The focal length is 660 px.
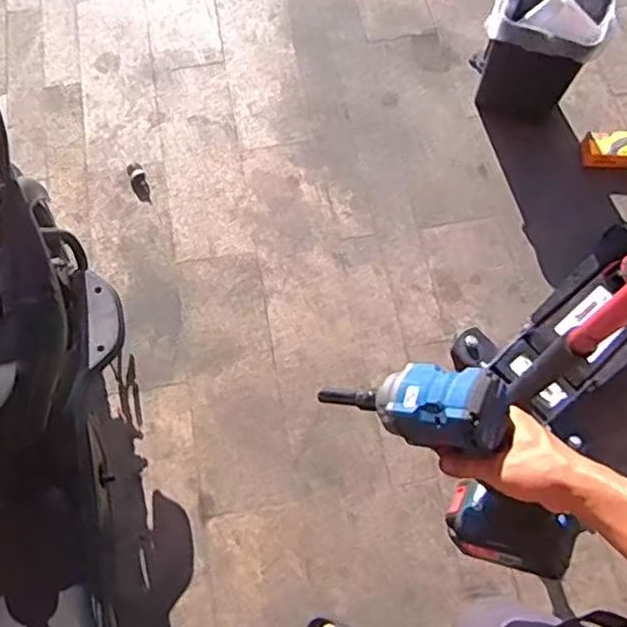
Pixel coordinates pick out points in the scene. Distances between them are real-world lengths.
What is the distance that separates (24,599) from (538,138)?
1.435 metres

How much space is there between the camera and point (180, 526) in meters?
1.316

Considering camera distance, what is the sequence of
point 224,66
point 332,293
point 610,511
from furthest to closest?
point 224,66 → point 332,293 → point 610,511

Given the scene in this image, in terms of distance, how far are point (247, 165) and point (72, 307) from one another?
604 mm

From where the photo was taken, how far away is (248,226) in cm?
156.1

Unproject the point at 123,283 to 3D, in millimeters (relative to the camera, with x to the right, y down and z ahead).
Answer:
(-437, -68, 1495)

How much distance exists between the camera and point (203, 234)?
1.553 meters

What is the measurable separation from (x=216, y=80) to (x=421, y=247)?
0.684m

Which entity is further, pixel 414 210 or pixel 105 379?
pixel 414 210

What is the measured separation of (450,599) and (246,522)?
41.4 centimetres

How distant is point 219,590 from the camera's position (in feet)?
4.185

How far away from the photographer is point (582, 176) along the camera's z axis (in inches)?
63.05

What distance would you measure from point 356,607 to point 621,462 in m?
0.591

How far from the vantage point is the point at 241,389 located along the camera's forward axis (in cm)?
142.2

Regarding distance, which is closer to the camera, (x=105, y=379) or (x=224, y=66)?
(x=105, y=379)

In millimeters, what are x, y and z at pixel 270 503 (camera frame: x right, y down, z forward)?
(-88, 383, 1328)

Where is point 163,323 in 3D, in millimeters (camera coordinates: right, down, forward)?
(-337, 23, 1468)

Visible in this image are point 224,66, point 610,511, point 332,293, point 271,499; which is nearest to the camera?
point 610,511

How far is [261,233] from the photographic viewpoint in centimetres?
155.5

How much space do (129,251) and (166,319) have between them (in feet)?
0.635

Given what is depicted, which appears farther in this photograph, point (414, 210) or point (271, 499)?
point (414, 210)

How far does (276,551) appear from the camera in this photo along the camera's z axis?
51.15 inches

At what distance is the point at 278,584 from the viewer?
1.278m
